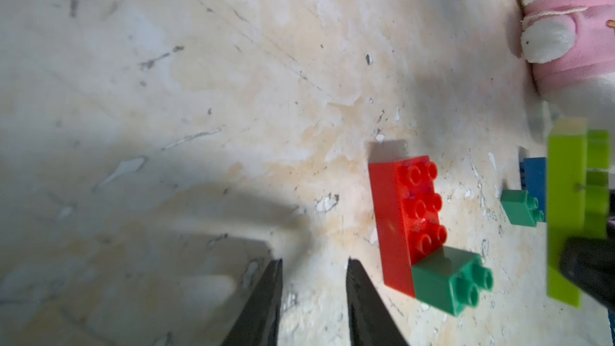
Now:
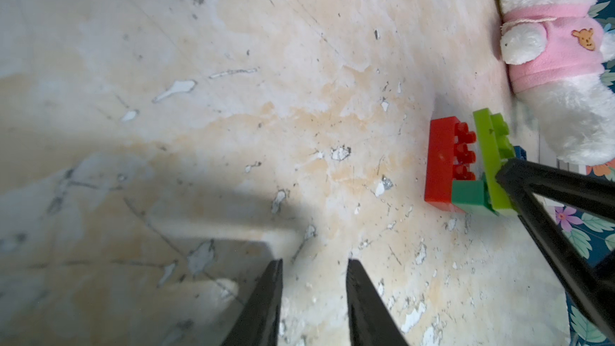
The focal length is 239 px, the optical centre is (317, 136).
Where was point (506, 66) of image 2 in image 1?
[529, 64]
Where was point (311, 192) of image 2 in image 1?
[290, 255]
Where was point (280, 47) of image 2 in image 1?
[249, 97]
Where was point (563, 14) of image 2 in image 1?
[595, 3]
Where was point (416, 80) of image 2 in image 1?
[419, 102]
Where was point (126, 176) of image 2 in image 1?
[62, 282]
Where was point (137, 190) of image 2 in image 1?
[76, 296]
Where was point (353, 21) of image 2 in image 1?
[339, 49]
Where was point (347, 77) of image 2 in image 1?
[333, 115]
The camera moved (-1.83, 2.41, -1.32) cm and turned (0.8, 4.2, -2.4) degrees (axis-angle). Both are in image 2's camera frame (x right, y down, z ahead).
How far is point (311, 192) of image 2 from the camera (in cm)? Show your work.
Same point in image 1: (290, 255)
Lens distortion: small, but non-square pixels can throw off triangulation
Depth ≈ 11.5 cm
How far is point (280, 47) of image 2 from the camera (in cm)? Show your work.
Same point in image 1: (249, 97)
Lens distortion: small
Corrected for the turn = (249, 97) rotated by (-0.8, -4.2, 2.4) degrees = (231, 96)
Parallax in x = 231 − 280 = -49 px
Pixels from centre = 231 − 317 = -86 px
Depth = (focal length × move right − pixels from centre × move ahead) ÷ parallax = (239 × (-1.83) − (-86) × (-1.32)) ÷ (-49) = (-437.37 − 113.52) ÷ (-49) = -550.89 ÷ (-49) = 11.2 cm
